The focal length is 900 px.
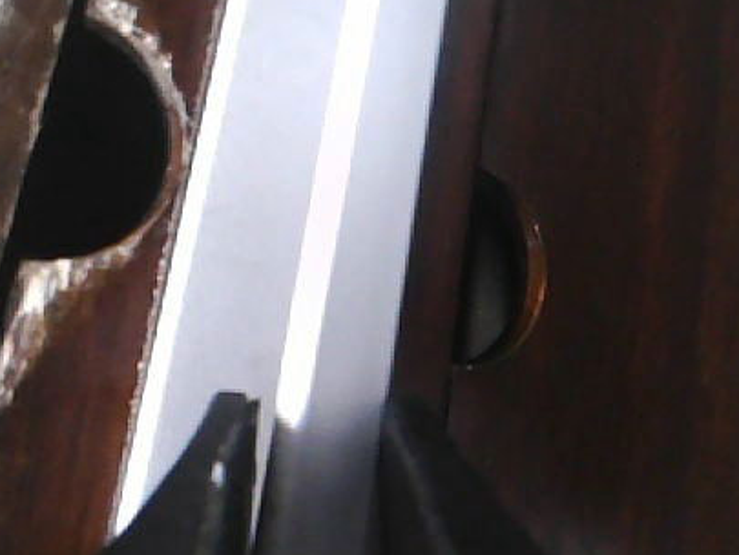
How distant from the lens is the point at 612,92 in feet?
0.658

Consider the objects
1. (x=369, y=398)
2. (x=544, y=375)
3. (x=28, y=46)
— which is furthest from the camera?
(x=544, y=375)

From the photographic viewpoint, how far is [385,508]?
102mm

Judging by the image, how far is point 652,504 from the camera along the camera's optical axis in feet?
0.632

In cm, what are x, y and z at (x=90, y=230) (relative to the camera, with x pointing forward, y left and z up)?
(14.2, 4.5, 0.7)

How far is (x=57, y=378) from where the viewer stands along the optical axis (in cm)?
13.5

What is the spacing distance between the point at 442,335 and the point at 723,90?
4.02 inches

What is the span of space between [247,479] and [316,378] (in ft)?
0.045

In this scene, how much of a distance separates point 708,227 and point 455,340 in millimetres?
74

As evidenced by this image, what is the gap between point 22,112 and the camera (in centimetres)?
13.5

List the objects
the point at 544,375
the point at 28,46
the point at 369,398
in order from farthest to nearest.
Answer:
1. the point at 544,375
2. the point at 28,46
3. the point at 369,398

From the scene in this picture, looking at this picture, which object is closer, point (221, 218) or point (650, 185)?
point (221, 218)

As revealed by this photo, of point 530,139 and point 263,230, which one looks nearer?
point 263,230

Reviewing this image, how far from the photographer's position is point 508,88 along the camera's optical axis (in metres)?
0.189

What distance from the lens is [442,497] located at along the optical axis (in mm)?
90

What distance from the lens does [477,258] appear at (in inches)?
7.13

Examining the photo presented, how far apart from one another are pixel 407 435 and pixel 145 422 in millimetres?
54

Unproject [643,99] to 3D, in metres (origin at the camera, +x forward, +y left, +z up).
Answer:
(0.204, -0.062, 0.040)

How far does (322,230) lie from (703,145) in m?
0.136

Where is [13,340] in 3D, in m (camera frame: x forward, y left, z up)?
(0.133, 0.053, -0.009)

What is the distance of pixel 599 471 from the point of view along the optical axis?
0.617 ft

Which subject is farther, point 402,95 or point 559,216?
point 559,216
